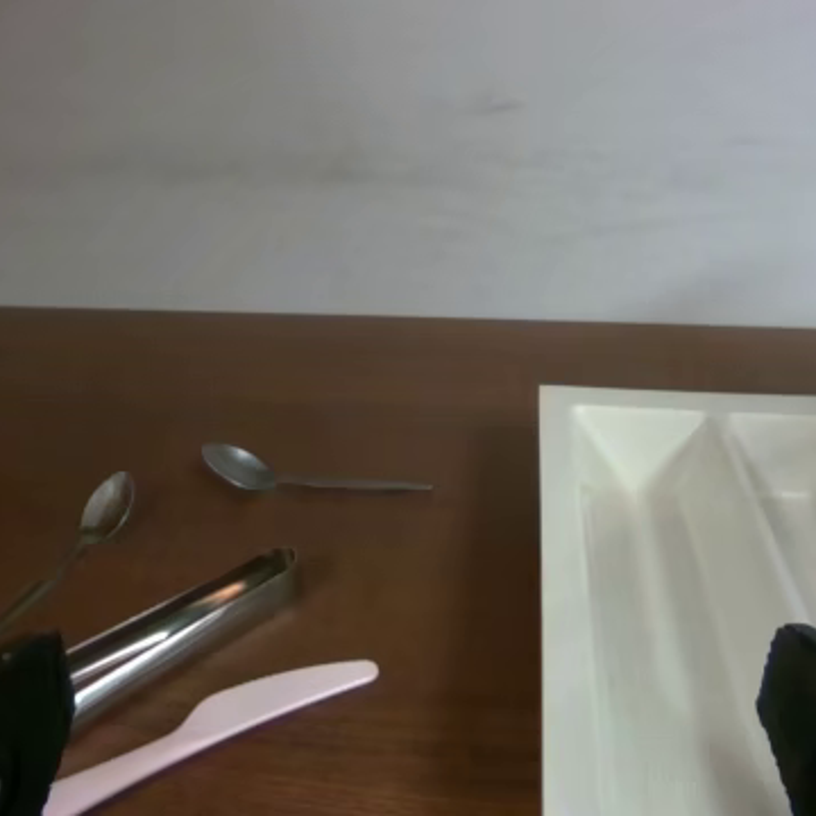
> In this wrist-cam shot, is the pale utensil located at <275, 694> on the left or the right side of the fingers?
Left
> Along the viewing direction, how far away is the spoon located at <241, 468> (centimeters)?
42.2 cm
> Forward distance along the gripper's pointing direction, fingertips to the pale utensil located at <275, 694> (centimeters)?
14.4 cm
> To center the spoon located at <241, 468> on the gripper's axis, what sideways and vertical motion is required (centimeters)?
10.3 cm left and 14.3 cm down
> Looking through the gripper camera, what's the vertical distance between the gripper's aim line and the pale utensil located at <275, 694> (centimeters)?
16.1 cm down
